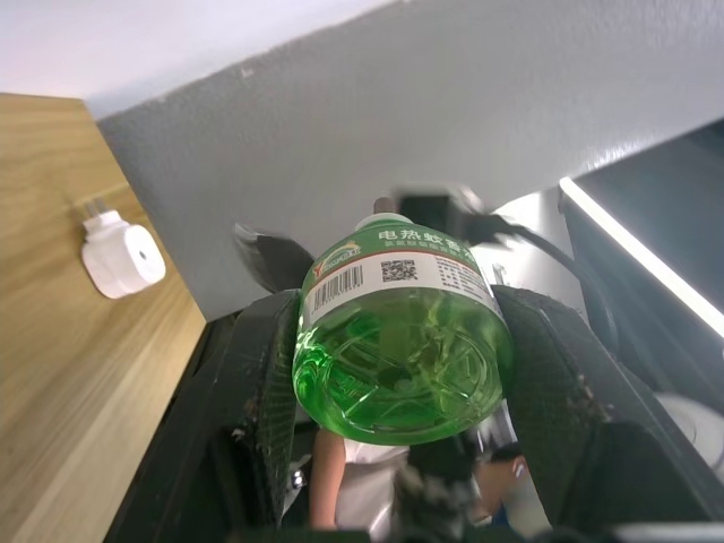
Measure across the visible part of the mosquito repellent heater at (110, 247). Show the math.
Real size ~ 6.0 cm
Endpoints: (83, 261), (146, 229)
Apparent size = sqrt((146 - 83)**2 + (261 - 229)**2) = 71 px
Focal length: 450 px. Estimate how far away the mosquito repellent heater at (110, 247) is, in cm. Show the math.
Depth = focal length * real size / apparent size = 450 * 6.0 / 71 = 38.0 cm
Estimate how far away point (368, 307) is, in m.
0.08
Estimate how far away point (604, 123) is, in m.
0.82
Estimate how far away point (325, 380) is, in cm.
8.5
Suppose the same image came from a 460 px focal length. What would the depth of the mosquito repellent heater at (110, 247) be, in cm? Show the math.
Depth = focal length * real size / apparent size = 460 * 6.0 / 71 = 38.9 cm
